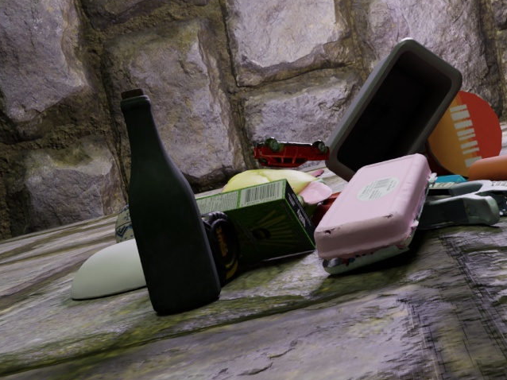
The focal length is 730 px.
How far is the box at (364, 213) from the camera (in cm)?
63.1
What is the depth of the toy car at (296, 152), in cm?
87.4
